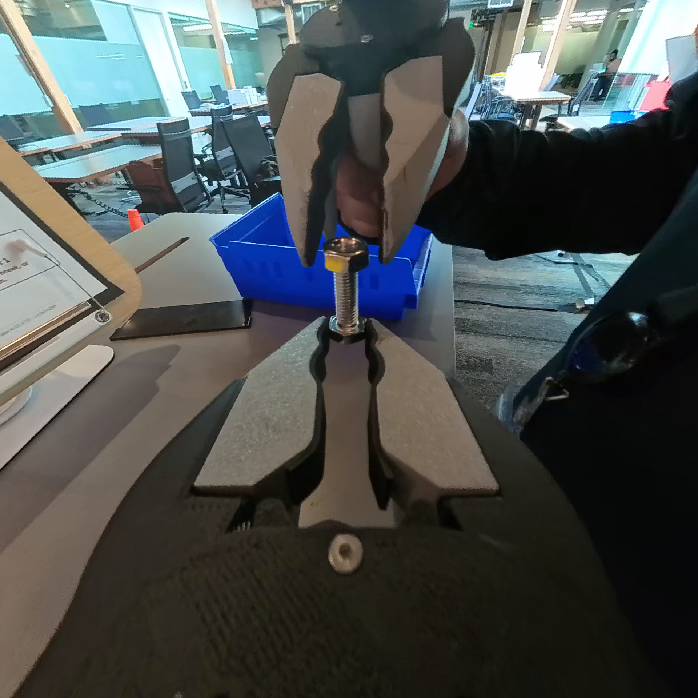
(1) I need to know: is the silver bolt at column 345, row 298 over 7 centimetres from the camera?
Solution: yes
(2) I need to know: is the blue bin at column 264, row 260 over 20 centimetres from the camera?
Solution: yes
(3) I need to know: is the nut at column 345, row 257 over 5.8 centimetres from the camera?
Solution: yes
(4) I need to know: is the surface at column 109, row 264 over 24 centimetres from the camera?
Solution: yes
